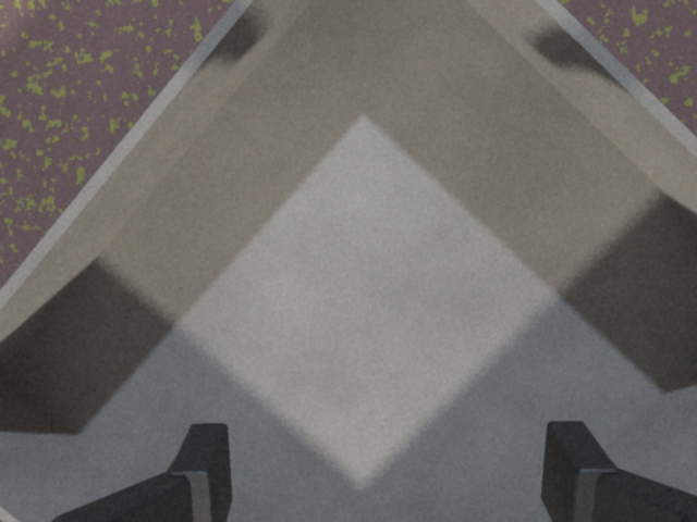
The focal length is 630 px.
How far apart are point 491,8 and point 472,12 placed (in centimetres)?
1.8

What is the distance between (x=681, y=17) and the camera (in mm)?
228

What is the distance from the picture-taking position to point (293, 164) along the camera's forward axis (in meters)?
0.242

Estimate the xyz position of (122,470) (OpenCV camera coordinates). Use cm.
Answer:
(-9.6, 8.9, 26.9)

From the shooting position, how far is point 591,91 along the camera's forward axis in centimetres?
20.4

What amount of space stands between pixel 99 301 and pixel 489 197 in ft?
0.527

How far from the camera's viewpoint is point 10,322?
8.71 inches

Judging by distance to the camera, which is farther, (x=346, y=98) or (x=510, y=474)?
(x=510, y=474)

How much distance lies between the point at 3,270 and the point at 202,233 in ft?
0.281

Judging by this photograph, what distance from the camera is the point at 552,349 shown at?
0.249 m

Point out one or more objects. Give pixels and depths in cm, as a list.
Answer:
- bin [366, 272]: 24.8 cm

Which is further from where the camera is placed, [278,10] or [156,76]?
[156,76]

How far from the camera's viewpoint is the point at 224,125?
241mm

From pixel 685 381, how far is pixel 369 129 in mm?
156

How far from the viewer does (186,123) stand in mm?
217

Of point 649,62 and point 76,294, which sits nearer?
point 649,62

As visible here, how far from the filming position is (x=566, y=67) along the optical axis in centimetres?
20.4

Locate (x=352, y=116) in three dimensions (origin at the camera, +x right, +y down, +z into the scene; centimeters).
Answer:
(0.1, -5.4, 23.8)
